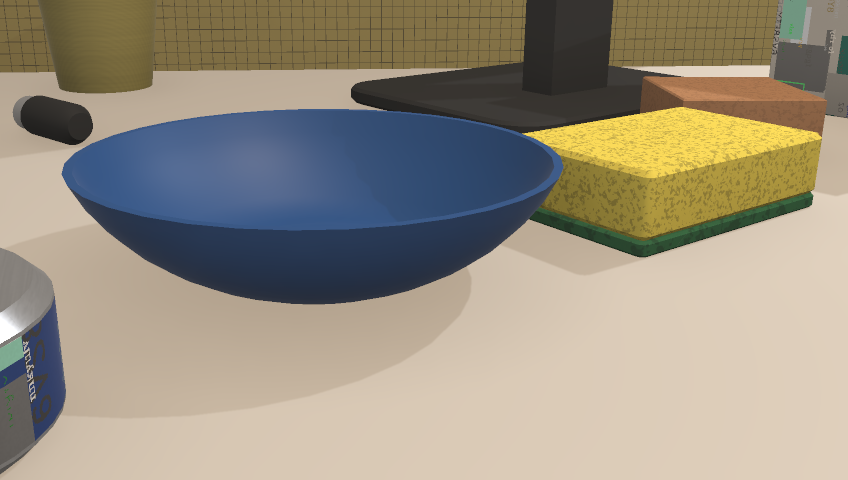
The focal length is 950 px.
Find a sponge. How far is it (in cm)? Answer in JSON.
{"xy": [675, 177], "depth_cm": 33.9}
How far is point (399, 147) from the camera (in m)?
0.385
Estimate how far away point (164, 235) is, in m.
0.254
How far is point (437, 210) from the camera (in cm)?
36.0
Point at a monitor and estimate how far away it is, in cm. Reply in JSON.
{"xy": [547, 85], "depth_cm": 59.7}
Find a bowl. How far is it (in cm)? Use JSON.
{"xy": [313, 190], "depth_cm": 37.9}
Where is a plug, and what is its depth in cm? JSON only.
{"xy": [53, 119], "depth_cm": 48.4}
